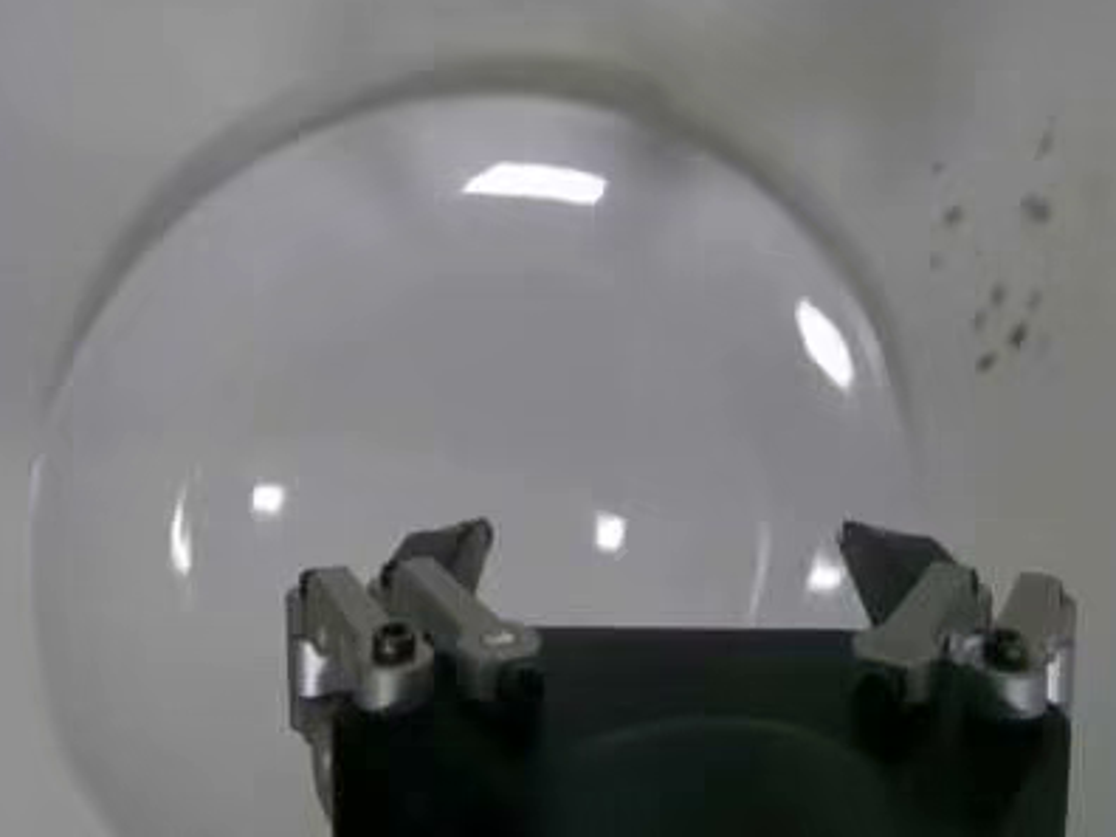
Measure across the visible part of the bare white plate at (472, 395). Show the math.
True size ≈ 30.6 cm
Edge pixels: (37, 586), (844, 274)
Apparent size = √((844 − 37)² + (586 − 274)²) = 865 px
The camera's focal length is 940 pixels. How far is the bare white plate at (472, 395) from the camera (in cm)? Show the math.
Depth = focal length × true size ÷ apparent size = 940 × 30.6 ÷ 865 = 33.3 cm
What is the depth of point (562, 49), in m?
0.357
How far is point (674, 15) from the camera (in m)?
0.367
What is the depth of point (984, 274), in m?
0.400
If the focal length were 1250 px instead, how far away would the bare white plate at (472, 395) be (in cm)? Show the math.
Depth = focal length × true size ÷ apparent size = 1250 × 30.6 ÷ 865 = 44.2 cm
